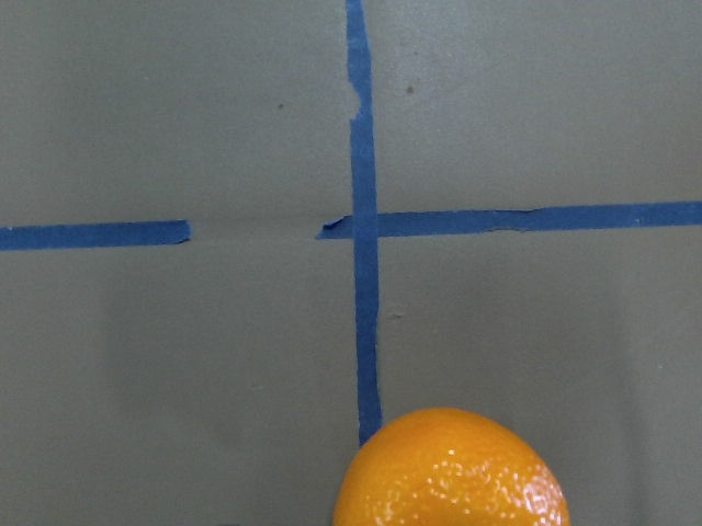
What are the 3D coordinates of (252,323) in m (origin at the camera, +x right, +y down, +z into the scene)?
(-0.041, 0.026, 0.207)

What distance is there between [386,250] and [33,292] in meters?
0.147

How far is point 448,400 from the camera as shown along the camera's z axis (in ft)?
0.672

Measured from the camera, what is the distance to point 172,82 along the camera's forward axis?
0.217m

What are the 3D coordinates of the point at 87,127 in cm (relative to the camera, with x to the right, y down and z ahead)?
(-11.3, -5.7, 21.5)

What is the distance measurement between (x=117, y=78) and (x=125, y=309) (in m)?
0.099

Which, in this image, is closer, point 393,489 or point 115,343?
point 393,489

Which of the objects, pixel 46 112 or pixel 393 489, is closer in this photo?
pixel 393 489

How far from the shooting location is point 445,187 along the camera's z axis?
21.1 cm

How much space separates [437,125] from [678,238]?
0.361 ft

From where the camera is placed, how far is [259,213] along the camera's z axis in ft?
0.693

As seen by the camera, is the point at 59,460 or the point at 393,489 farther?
the point at 59,460

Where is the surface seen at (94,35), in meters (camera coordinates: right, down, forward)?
(-0.111, -0.098, 0.219)

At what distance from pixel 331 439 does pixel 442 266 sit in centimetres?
8.3

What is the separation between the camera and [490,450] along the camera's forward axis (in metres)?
0.165

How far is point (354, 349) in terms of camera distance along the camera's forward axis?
0.676 ft

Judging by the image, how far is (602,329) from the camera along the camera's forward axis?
0.206m

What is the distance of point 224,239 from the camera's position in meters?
0.211

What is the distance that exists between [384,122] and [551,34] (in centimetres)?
8.1

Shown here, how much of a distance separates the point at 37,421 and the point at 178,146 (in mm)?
126

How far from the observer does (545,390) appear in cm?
20.4
